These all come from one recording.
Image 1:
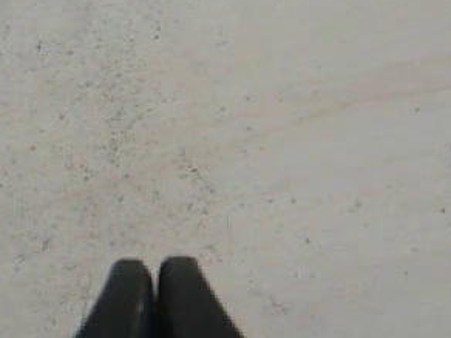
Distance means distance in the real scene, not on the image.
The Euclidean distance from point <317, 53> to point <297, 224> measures five centimetres.
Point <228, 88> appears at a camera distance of twenty-one centimetres.
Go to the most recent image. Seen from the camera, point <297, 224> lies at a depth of nineteen centimetres.
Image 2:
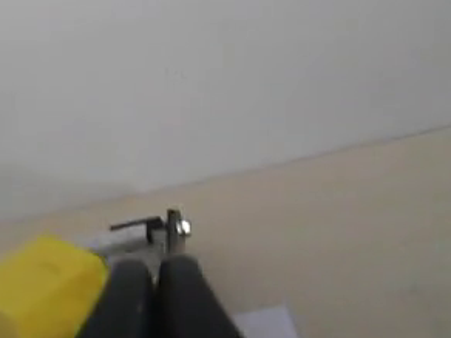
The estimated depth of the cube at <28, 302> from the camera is forty centimetres.
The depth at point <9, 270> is forty-three centimetres.
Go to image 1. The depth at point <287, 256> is nineteen centimetres.
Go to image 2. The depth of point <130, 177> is sixty-nine centimetres.
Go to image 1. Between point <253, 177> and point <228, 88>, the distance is three centimetres.
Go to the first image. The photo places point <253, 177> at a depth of twenty centimetres.
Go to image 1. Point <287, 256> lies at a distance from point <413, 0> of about eight centimetres.
